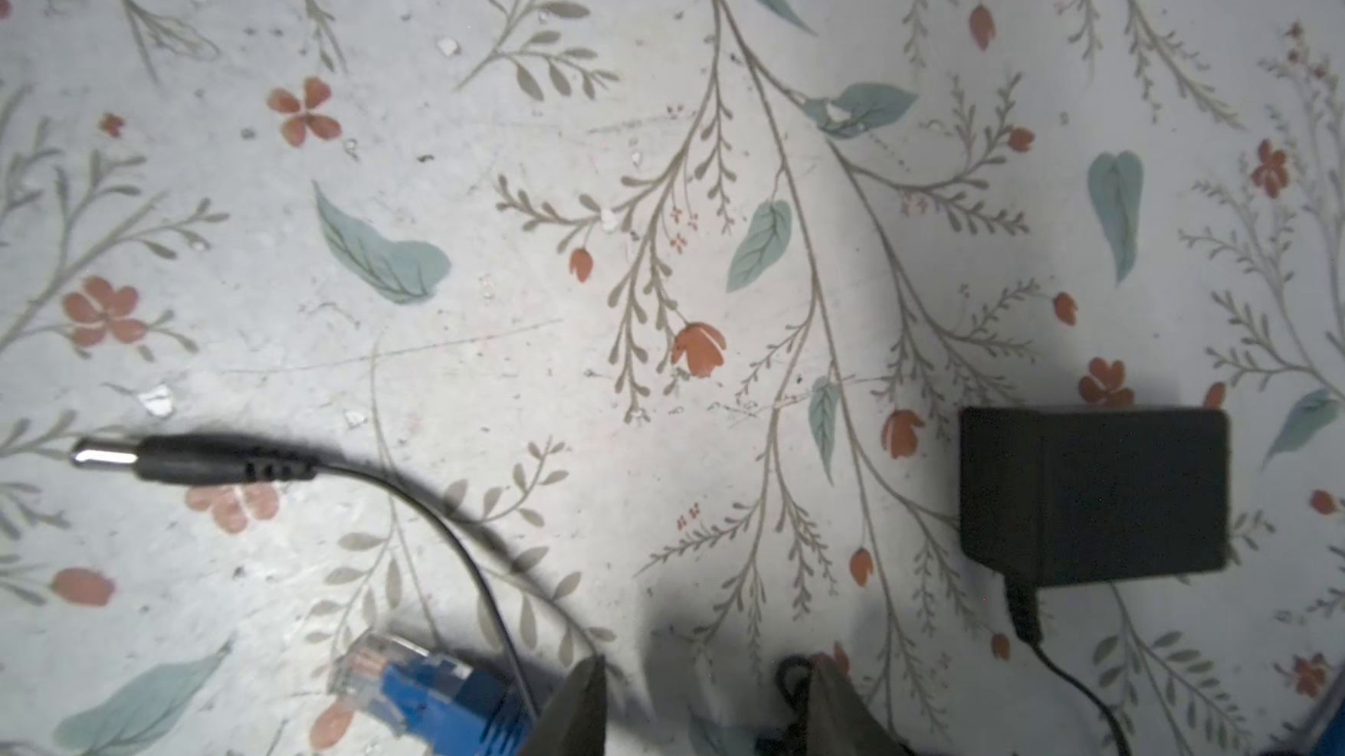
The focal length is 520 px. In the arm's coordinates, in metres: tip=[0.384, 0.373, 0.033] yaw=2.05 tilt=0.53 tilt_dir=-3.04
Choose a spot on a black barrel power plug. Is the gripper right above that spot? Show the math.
Black barrel power plug: pixel (200, 459)
Going straight down, the gripper lands at: (683, 636)
Error right in the picture ~ -0.088 m
Error up in the picture ~ 0.040 m
Picture right, in the arm's axes = (cos(yaw), sin(yaw)) = (cos(2.05), sin(2.05)) = (-0.461, 0.887)
Picture up, in the arm's axes = (-sin(yaw), cos(yaw)) = (-0.887, -0.461)
Move = error right * picture right + error up * picture up = -0.088 * (-0.461, 0.887) + 0.040 * (-0.887, -0.461) = (0.005, -0.096) m
Goal = tip + move = (0.384, 0.373) + (0.005, -0.096) = (0.389, 0.277) m
Distance to move = sqrt(0.005**2 + (-0.096)**2) = 0.096 m
Lined up (within 0.02 m)? 0.096 >= 0.02, so no
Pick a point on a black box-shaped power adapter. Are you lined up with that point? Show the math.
Black box-shaped power adapter: pixel (1094, 494)
Going straight down, the gripper lands at: (683, 636)
Error right in the picture ~ 0.083 m
Error up in the picture ~ 0.031 m
Picture right, in the arm's axes = (cos(yaw), sin(yaw)) = (cos(2.05), sin(2.05)) = (-0.461, 0.887)
Picture up, in the arm's axes = (-sin(yaw), cos(yaw)) = (-0.887, -0.461)
Move = error right * picture right + error up * picture up = 0.083 * (-0.461, 0.887) + 0.031 * (-0.887, -0.461) = (-0.066, 0.059) m
Goal = tip + move = (0.384, 0.373) + (-0.066, 0.059) = (0.318, 0.432) m
Distance to move = sqrt((-0.066)**2 + 0.059**2) = 0.089 m
Lined up (within 0.02 m)? 0.089 >= 0.02, so no
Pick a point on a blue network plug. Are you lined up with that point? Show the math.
Blue network plug: pixel (414, 697)
Going straight down, the gripper lands at: (683, 636)
Error right in the picture ~ -0.052 m
Error up in the picture ~ -0.003 m
Picture right, in the arm's axes = (cos(yaw), sin(yaw)) = (cos(2.05), sin(2.05)) = (-0.461, 0.887)
Picture up, in the arm's axes = (-sin(yaw), cos(yaw)) = (-0.887, -0.461)
Move = error right * picture right + error up * picture up = -0.052 * (-0.461, 0.887) + (-0.003) * (-0.887, -0.461) = (0.027, -0.045) m
Goal = tip + move = (0.384, 0.373) + (0.027, -0.045) = (0.411, 0.328) m
Distance to move = sqrt(0.027**2 + (-0.045)**2) = 0.052 m
Lined up (within 0.02 m)? 0.052 >= 0.02, so no
